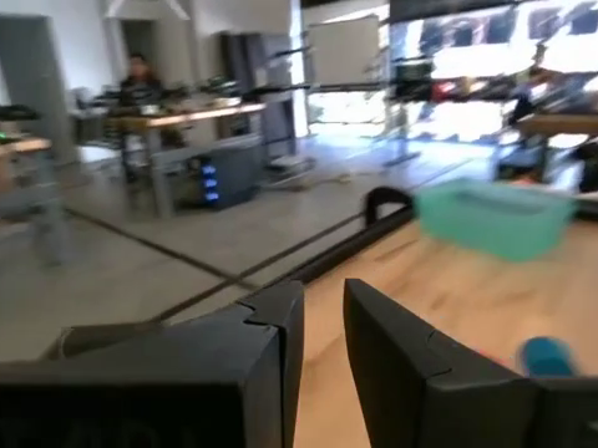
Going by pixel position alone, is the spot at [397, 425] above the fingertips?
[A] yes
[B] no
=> B
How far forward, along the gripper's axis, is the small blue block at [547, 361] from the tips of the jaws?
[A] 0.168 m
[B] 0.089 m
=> A
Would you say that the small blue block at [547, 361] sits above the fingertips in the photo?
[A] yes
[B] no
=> B
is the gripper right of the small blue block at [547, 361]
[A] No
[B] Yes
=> A
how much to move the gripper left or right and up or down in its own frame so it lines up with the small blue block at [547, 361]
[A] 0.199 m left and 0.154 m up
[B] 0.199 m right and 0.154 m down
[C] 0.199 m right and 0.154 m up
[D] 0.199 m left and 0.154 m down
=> B
